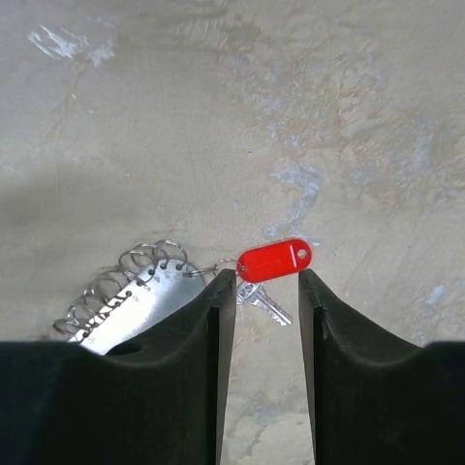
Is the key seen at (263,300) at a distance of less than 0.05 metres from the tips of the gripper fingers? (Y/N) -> N
